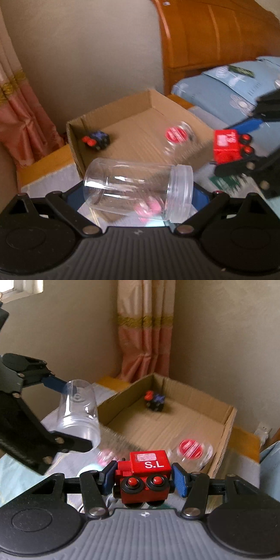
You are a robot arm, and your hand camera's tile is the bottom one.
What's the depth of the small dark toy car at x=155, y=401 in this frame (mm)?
395 millimetres.

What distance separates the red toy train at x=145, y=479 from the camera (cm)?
12.2 centimetres.

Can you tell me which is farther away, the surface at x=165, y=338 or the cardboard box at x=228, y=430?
The surface at x=165, y=338.

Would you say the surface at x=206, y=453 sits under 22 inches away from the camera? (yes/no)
Yes.

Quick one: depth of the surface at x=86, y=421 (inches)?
6.3 inches.

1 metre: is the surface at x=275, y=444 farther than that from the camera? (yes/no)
No.

